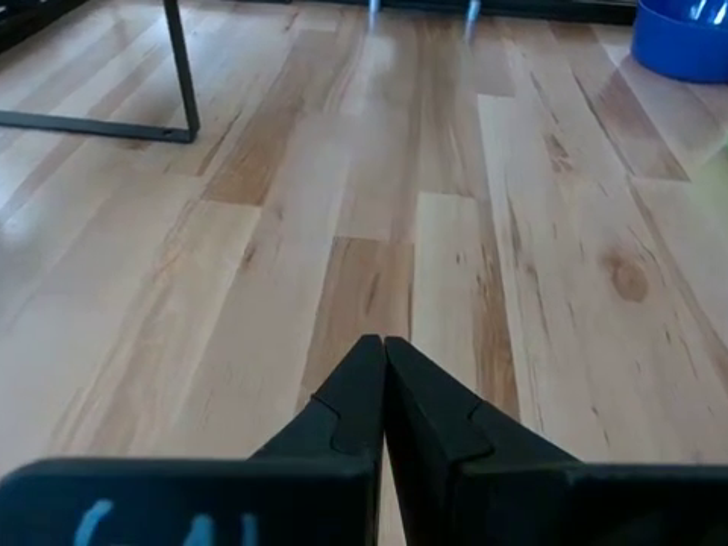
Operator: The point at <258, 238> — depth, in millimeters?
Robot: 262 mm
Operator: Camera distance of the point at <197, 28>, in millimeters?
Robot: 479 mm
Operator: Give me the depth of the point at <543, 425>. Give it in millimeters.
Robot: 194 mm
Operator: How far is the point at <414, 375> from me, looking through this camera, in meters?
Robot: 0.084 m
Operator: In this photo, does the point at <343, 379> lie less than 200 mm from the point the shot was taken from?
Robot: yep
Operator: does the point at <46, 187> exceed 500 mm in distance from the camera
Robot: nope
